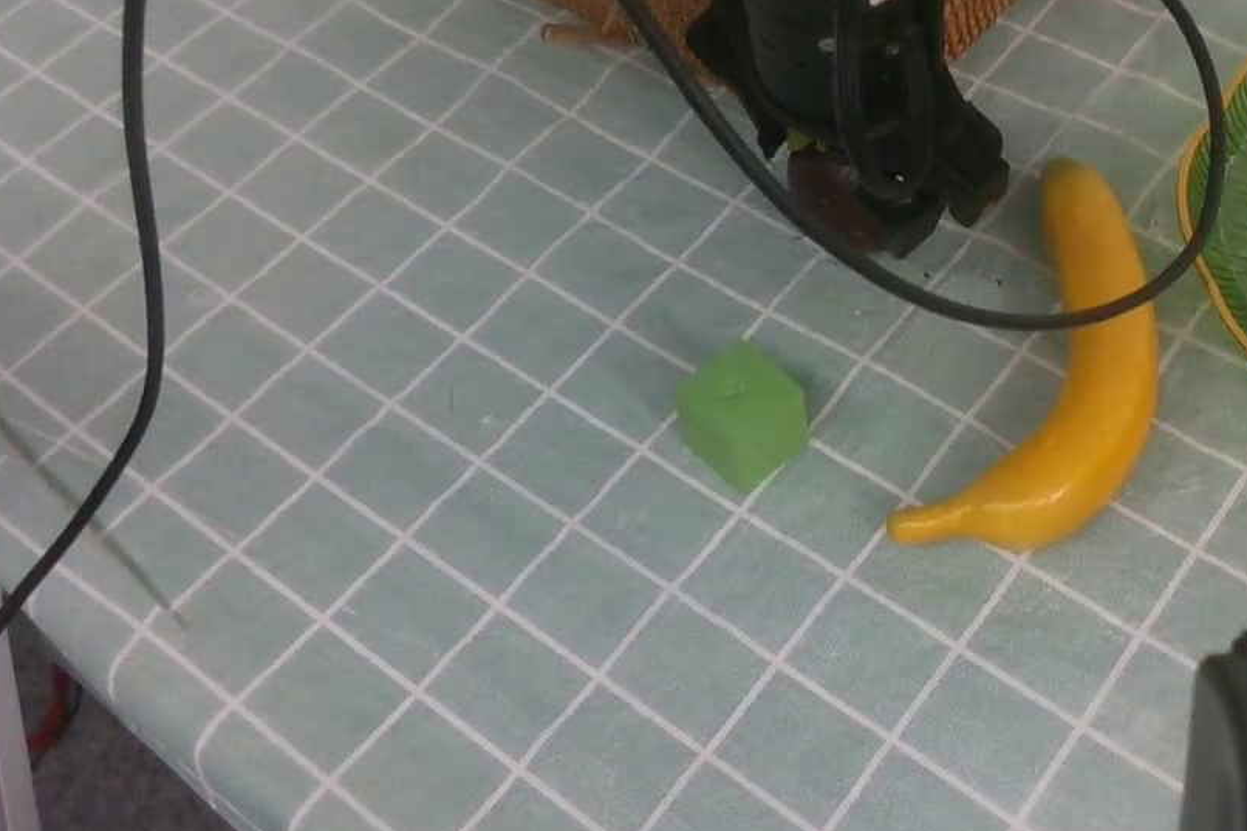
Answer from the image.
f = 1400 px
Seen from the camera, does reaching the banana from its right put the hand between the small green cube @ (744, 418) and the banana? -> No.
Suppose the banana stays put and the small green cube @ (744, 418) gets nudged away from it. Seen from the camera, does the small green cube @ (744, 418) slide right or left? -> Left.
